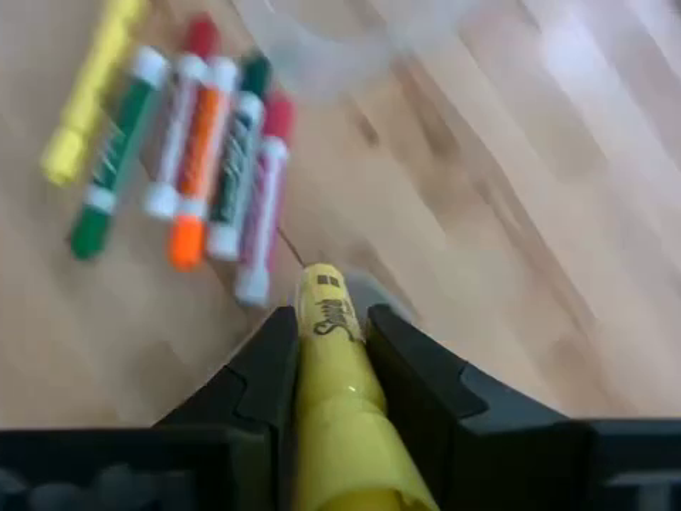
How far does the yellow marker at pixel (338, 361) lie from the point of view of this shot in inches?
3.4 in
Does pixel (264, 432) lie beyond 1 in of the camera?
yes
Judging from the image, how far is pixel (598, 298) from the yellow marker at pixel (338, 361) in inches?
11.5 in
Compute the depth of pixel (598, 298) in camera coordinates. Measure in inches.
12.8 in
Tell me the distance between the camera and pixel (416, 188). Measure in inches.
11.7 in
